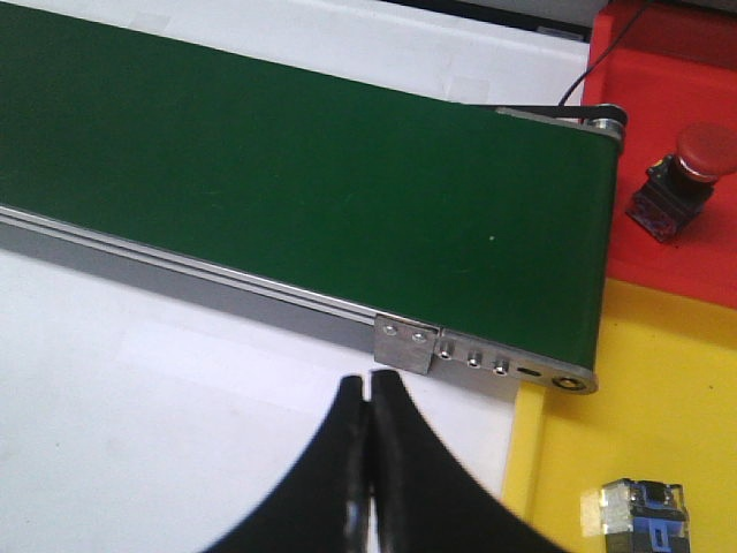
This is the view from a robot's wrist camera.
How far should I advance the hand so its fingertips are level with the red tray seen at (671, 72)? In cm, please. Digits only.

37.5

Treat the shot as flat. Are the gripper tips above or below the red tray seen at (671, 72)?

below

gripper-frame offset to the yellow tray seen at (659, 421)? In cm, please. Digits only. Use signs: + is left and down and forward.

(-16.7, 12.9, 17.4)

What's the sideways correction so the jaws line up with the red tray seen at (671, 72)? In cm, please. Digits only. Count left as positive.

-24.3

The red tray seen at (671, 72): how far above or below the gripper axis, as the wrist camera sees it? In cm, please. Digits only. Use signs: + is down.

-5.5

